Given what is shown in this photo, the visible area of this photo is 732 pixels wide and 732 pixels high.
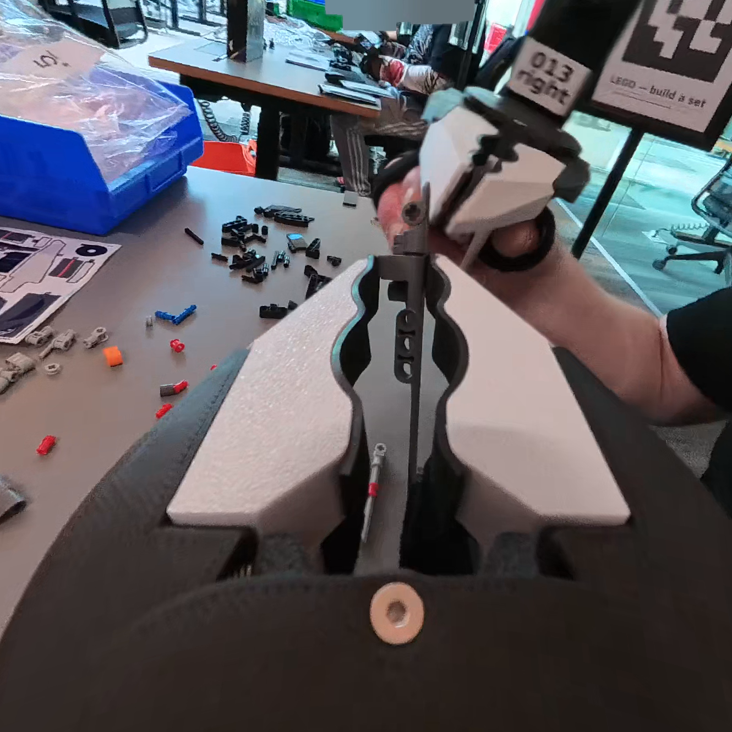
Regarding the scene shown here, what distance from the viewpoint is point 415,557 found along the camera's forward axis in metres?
0.26

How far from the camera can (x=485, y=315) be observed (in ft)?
0.33

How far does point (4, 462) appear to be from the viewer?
0.875 feet

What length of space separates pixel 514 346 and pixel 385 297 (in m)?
0.35

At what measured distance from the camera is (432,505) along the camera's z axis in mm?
268

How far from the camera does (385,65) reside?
178.1 cm

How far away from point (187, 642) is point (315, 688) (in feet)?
0.05

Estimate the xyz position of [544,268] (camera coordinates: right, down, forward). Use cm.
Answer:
(12.6, -7.0, 29.3)

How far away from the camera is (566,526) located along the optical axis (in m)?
0.06

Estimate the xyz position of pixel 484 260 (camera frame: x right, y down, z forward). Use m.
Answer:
(0.065, -0.058, 0.226)

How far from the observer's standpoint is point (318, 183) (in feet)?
8.29

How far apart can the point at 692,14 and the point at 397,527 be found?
0.84 m

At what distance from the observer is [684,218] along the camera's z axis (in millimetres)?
3285

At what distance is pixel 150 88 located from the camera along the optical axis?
48.2 centimetres

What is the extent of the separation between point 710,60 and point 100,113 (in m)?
0.84

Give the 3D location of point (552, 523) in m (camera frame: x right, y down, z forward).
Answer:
(0.027, 0.021, 0.064)

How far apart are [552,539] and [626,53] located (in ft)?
2.98
